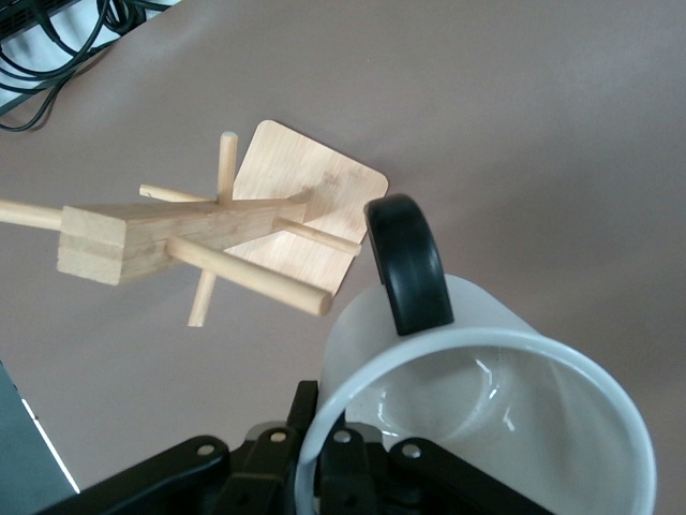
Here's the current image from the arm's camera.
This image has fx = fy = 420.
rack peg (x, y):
(252, 274)
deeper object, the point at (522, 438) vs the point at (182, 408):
the point at (182, 408)
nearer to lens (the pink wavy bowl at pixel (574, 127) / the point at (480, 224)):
not in frame
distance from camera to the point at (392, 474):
0.108 meters
